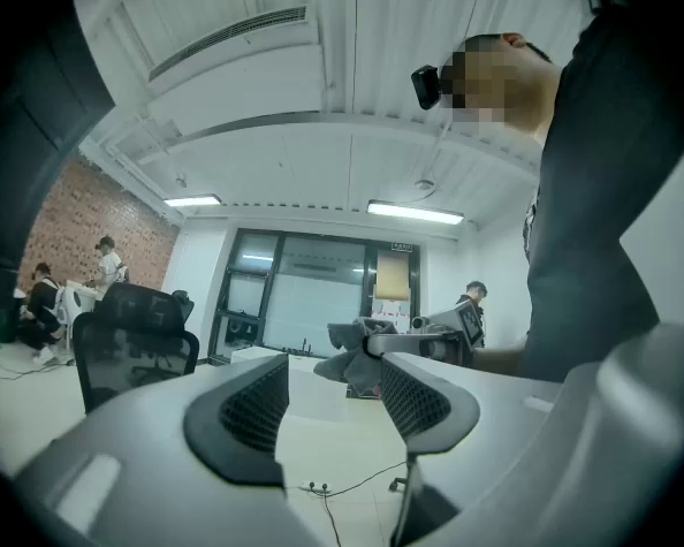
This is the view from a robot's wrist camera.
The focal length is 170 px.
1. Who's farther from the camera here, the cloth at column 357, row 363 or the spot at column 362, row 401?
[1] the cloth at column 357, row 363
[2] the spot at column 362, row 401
[2] the spot at column 362, row 401
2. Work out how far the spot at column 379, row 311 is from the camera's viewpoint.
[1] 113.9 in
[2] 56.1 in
[1] 113.9 in
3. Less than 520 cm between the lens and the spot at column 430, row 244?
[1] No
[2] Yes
[2] Yes
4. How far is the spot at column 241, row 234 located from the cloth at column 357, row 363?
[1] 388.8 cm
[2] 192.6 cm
[1] 388.8 cm
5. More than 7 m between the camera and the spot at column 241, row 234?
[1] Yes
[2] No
[2] No
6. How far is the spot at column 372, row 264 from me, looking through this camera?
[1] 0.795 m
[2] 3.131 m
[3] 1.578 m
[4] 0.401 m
[2] 3.131 m
